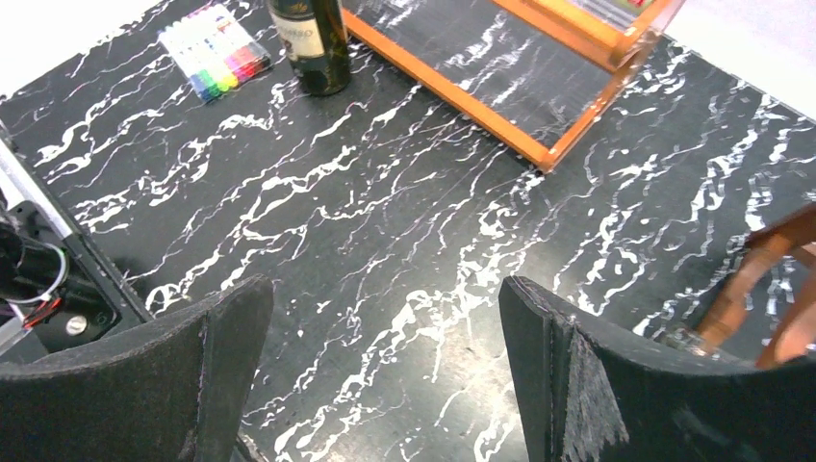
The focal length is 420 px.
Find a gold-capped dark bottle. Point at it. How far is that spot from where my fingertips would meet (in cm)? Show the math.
Where the fingertips would meet: at (386, 285), depth ≈ 14.9 cm
Gold-capped dark bottle: at (310, 26), depth ≈ 42.8 cm
Forward = object depth - fingertip depth = 42.8 - 14.9 = 27.9 cm
Right of the fingertips ≈ -9.4 cm
Down from the fingertips ≈ -23.3 cm
Total distance = sqrt(forward^2 + right^2 + down^2) = sqrt(27.9^2 + (-9.4)^2 + (-23.3)^2) = 37.5 cm
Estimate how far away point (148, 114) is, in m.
0.523
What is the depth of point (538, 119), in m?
0.509
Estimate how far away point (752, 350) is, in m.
0.405
